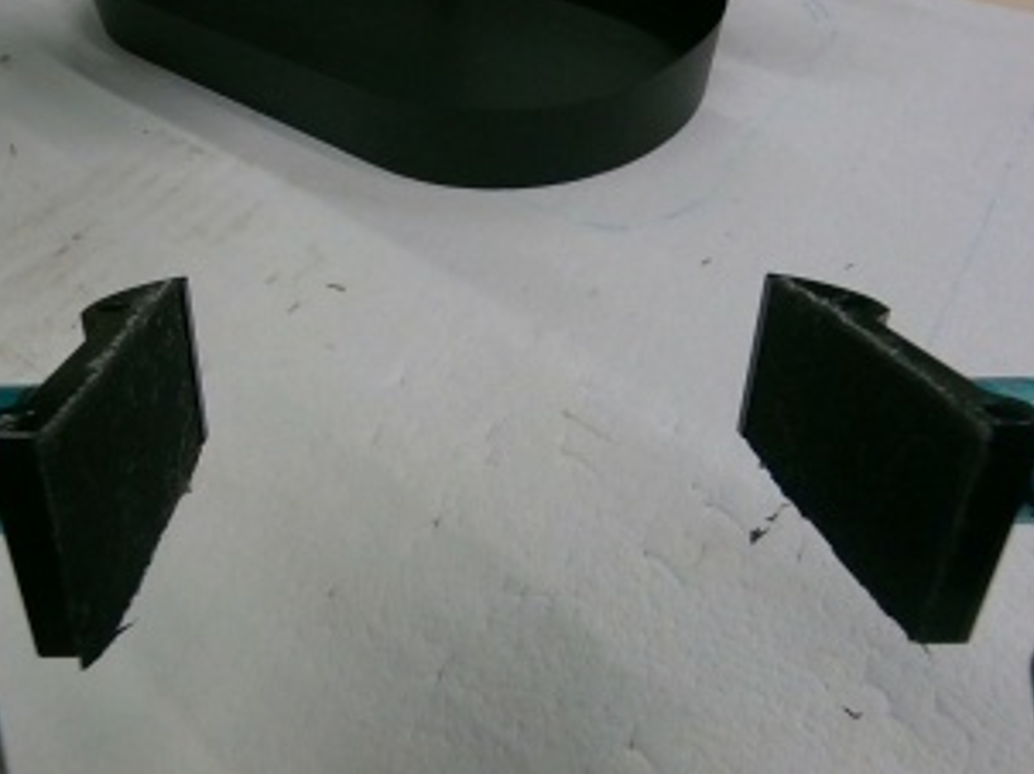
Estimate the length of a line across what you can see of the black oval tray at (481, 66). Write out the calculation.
Physical size ≈ 20.4 cm
Edge pixels: (172, 70), (707, 70)
Apparent size = 707 - 172 = 535 px
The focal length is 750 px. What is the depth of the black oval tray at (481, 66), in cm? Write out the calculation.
Depth = focal length · physical size / apparent size = 750 · 20.4 / 535 = 28.6 cm
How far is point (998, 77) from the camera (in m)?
0.26
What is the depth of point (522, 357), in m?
0.20
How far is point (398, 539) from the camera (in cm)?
16.4
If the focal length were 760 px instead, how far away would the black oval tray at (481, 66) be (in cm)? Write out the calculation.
Depth = focal length · physical size / apparent size = 760 · 20.4 / 535 = 29.0 cm
